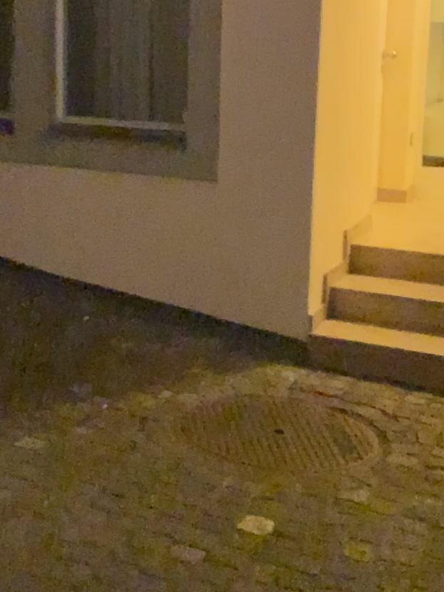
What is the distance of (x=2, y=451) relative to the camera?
3597 mm

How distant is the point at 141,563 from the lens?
296 cm

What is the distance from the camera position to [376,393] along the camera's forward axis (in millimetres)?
4418

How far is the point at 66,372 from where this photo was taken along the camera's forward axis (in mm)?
4377

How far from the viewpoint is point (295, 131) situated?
15.5 feet

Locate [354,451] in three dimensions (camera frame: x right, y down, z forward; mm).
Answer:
(432, 508, 3848)

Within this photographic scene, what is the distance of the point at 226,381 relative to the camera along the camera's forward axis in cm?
442

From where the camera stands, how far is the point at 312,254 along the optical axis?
4.92 metres

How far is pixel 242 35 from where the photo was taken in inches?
187

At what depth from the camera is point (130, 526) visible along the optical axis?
316 centimetres
